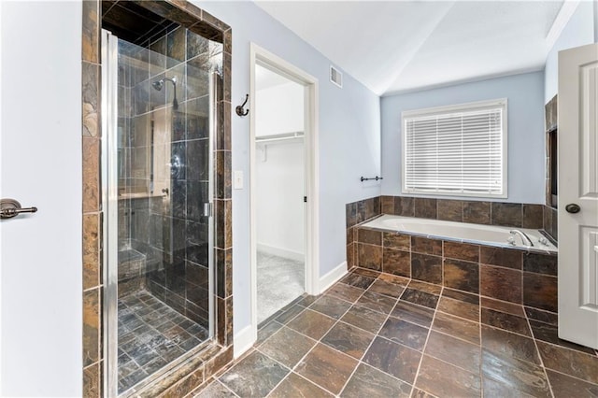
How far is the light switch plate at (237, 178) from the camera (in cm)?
173.0
